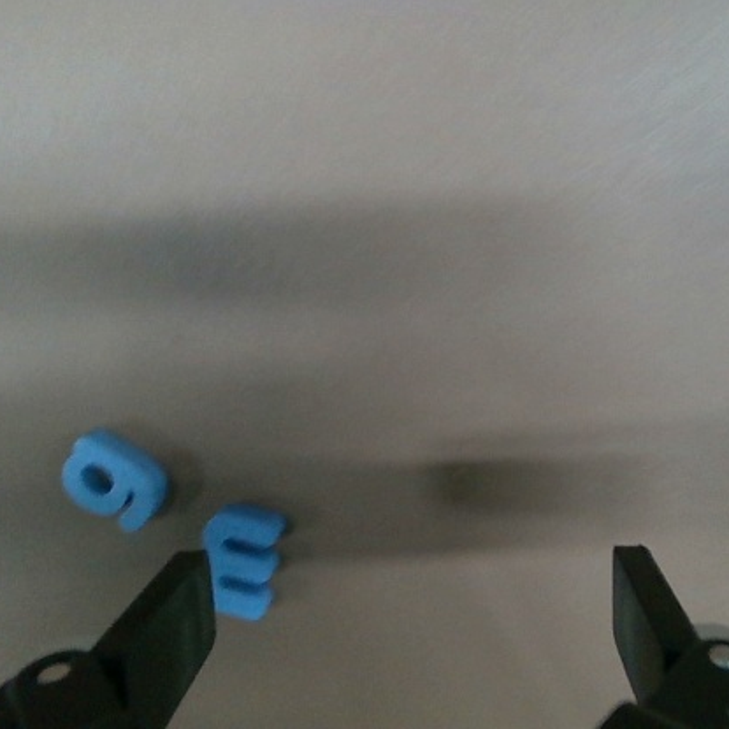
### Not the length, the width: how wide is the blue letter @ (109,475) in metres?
0.034 metres wide.

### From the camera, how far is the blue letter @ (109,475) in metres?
Its depth is about 0.232 metres.

